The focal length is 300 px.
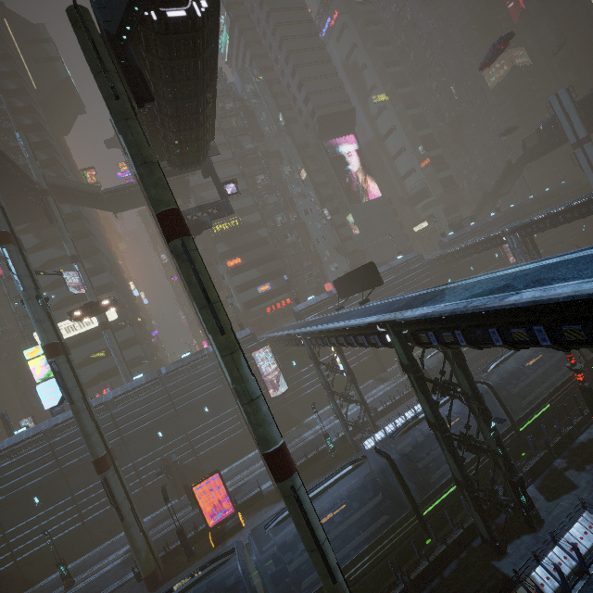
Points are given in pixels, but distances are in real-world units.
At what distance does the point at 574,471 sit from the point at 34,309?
35.5 m

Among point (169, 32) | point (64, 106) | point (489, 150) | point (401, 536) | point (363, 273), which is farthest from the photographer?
point (489, 150)

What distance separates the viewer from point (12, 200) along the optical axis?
3656cm

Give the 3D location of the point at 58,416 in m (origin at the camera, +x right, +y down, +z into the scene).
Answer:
(-25.73, 12.99, 32.09)

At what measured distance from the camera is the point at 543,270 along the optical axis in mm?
9438

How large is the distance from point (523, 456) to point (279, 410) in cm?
2562

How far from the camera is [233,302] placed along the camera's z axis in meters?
51.0

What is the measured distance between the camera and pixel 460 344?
10492 millimetres

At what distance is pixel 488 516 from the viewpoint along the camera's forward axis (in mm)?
14500

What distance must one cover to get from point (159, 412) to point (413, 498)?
28.7 meters

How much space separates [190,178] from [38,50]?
3514 cm

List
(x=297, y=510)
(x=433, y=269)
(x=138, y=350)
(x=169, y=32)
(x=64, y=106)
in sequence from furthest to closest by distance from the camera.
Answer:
(x=64, y=106) → (x=433, y=269) → (x=138, y=350) → (x=169, y=32) → (x=297, y=510)

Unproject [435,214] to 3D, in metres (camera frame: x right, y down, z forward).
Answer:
(35.86, -21.09, 76.25)

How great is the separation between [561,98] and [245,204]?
169ft

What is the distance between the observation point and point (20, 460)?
29.9 meters

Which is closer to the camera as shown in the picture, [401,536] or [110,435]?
[401,536]

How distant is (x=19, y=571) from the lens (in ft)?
94.3

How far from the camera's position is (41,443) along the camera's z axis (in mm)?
31531

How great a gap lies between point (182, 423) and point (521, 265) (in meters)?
36.0

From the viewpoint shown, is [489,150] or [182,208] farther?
[489,150]

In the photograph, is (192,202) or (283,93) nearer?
(192,202)

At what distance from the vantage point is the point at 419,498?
1692 centimetres

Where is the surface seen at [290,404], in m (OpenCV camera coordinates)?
(-0.78, 14.04, 38.56)
